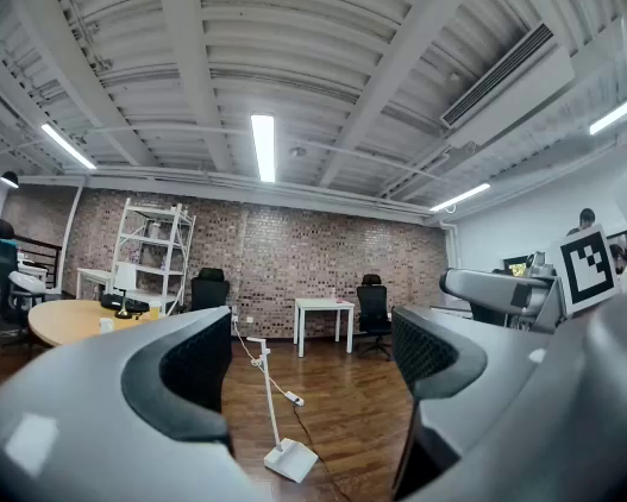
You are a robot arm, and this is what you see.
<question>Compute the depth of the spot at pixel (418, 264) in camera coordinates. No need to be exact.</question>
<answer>It's 369 cm away.</answer>
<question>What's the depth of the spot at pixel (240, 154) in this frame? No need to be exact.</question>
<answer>About 241 cm from the camera.</answer>
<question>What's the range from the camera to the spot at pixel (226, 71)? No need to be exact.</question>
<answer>The depth is 108 cm.</answer>
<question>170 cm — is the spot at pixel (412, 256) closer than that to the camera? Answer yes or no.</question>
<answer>No.</answer>
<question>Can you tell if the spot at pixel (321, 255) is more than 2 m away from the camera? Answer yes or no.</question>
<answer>Yes.</answer>
